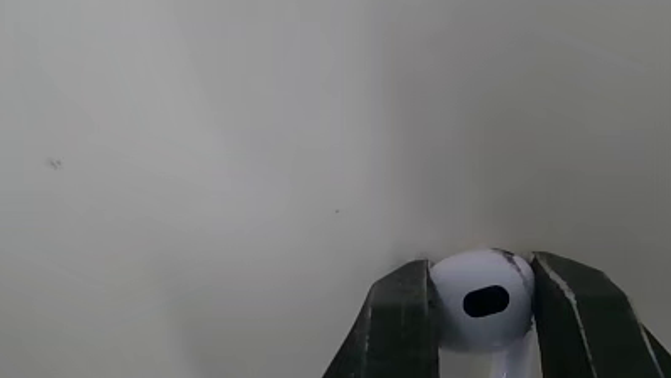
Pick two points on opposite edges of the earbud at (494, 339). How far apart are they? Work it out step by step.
Real size ≈ 1.2 cm
Opposite edges: (448, 348), (529, 333)
Size in the image = √((529 − 448)² + (348 − 333)²) = 82 px
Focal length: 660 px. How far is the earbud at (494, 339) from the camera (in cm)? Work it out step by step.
Depth = focal length × real size / size in the image = 660 × 1.2 / 82 = 9.7 cm
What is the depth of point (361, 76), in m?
0.09
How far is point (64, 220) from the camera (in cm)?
9.7
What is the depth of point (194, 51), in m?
0.09
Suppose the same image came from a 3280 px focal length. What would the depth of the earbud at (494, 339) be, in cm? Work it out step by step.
Depth = focal length × real size / size in the image = 3280 × 1.2 / 82 = 48.0 cm
